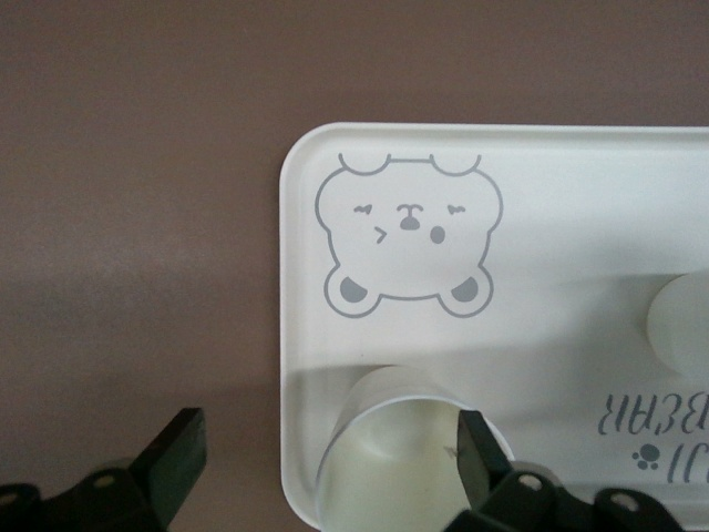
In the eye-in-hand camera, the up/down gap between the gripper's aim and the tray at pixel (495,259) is 2.4 inches up.
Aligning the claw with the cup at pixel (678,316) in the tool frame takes 6.9 inches right and 1.3 inches up.
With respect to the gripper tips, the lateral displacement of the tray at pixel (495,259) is 3.4 inches right.
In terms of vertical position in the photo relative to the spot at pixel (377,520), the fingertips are further up.
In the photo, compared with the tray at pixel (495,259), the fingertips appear lower.
